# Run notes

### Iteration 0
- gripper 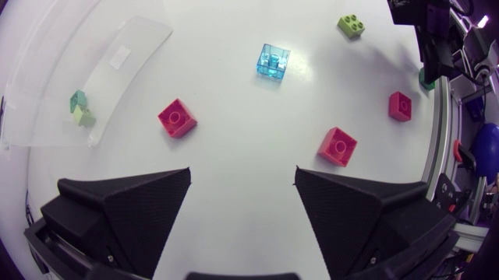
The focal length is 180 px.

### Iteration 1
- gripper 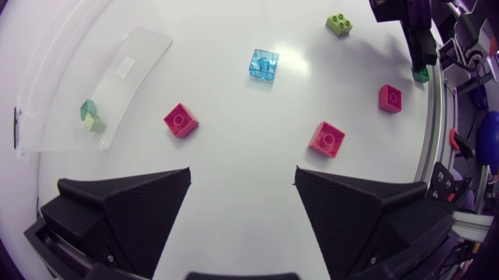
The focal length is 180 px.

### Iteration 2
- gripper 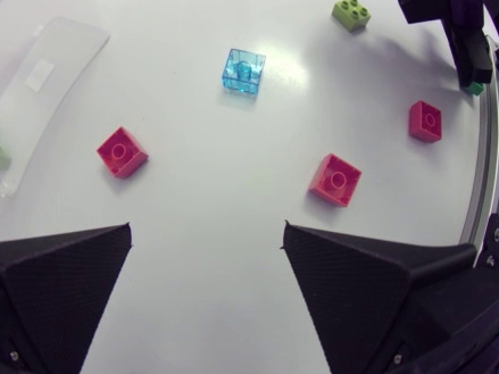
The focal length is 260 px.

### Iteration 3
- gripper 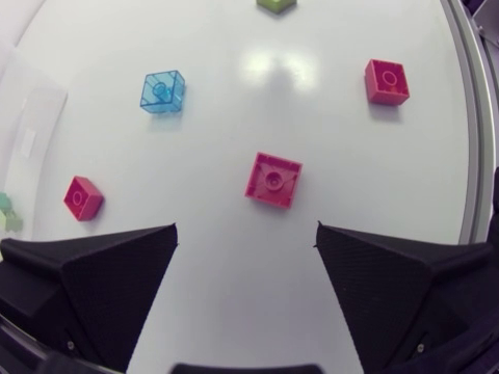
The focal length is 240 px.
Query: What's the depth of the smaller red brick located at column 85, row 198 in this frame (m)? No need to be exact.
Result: About 0.18 m
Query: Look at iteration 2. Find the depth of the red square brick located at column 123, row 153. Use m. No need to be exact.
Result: About 0.20 m
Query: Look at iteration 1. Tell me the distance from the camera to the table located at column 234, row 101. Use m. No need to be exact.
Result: About 0.23 m
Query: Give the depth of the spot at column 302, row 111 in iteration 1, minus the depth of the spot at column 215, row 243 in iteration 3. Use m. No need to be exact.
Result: 0.03 m
